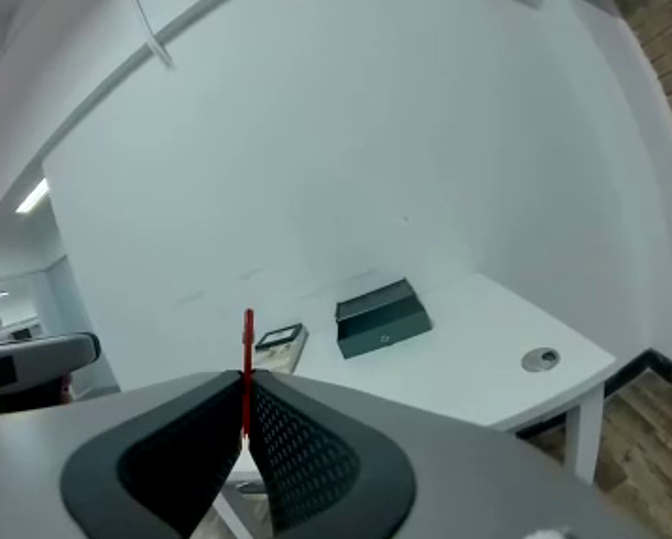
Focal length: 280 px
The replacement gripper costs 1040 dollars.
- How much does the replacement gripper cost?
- The replacement gripper costs 1040 dollars.
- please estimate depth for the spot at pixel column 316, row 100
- Looks like 87.7cm.
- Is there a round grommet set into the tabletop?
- Yes, near the right end.
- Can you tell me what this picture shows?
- A gripper holds a thin red object over a white table that has a dark green box and a pale device with a dark screen on it, against a plain white wall.
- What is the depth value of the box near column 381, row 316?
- I'd say 79.4cm.
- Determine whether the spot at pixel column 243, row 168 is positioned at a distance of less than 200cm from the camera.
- yes
